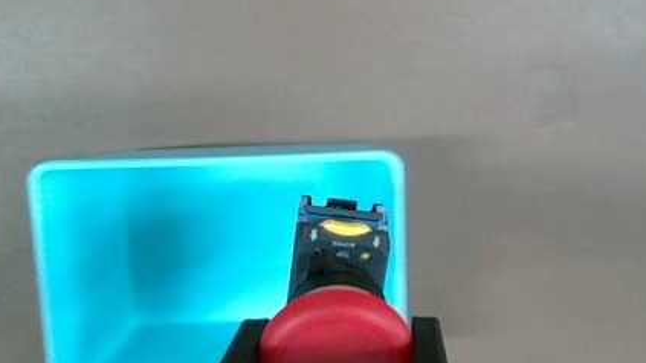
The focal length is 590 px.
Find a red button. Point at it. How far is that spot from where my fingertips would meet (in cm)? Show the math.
Where the fingertips would meet: at (340, 352), depth ≈ 16.4 cm
Red button: at (336, 351), depth ≈ 13.7 cm
Ahead = object depth − fingertip depth = 13.7 − 16.4 = -2.7 cm
Right of the fingertips ≈ 0.1 cm
Down from the fingertips ≈ -1.0 cm
Total distance = √(ahead² + right² + down²) = √((-2.7)² + 0.1² + (-1.0)²) = 2.9 cm
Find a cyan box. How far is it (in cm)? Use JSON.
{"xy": [164, 244], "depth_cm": 29.8}
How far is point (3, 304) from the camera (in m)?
0.298
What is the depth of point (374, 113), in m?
0.298
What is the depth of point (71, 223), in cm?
24.5
